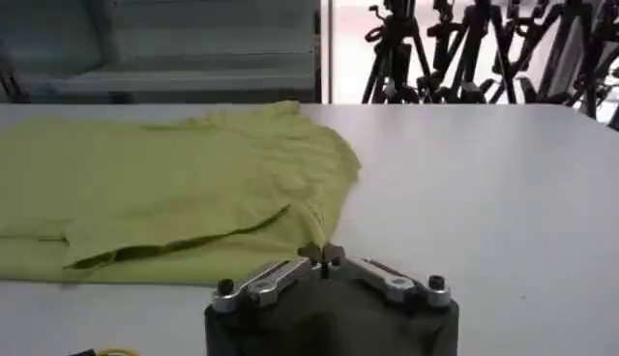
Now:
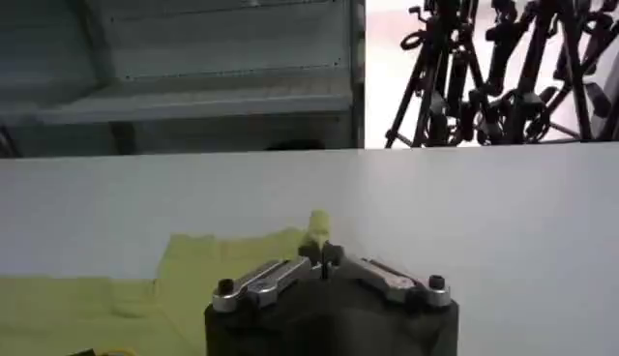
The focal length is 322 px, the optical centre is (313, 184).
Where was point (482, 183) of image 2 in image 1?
[359, 120]
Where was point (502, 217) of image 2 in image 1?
[358, 134]
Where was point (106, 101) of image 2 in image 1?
[109, 74]
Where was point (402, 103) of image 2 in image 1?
[368, 86]
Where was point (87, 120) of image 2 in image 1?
[93, 89]
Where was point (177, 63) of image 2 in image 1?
[172, 45]
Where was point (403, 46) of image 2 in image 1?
[367, 39]
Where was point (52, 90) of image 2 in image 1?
[61, 63]
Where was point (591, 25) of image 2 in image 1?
[523, 28]
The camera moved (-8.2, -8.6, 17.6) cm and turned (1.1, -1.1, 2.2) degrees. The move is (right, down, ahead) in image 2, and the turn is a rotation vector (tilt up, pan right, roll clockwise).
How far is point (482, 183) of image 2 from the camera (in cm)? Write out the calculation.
Same point in image 1: (359, 120)
Lens distortion: small
Corrected for the turn = (359, 120) rotated by (-1.1, 1.1, -2.2) degrees = (363, 124)
Disparity in x = 363 - 482 = -119 px
Pixels from centre = 363 - 313 = 50 px
Depth = (focal length · move right - pixels from centre · move ahead) / disparity = (322 · (-8.2) - 50 · 17.6) / (-119) = (-2640.4 - 880) / (-119) = -3520.4 / (-119) = 29.6 cm
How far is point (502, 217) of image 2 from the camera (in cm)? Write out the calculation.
Same point in image 1: (358, 134)
Lens distortion: small
Corrected for the turn = (358, 134) rotated by (-1.1, 1.1, -2.2) degrees = (362, 138)
Disparity in x = 362 - 502 = -140 px
Pixels from centre = 362 - 313 = 49 px
Depth = (focal length · move right - pixels from centre · move ahead) / disparity = (322 · (-8.2) - 49 · 17.6) / (-140) = (-2640.4 - 862.4) / (-140) = -3502.8 / (-140) = 25.0 cm
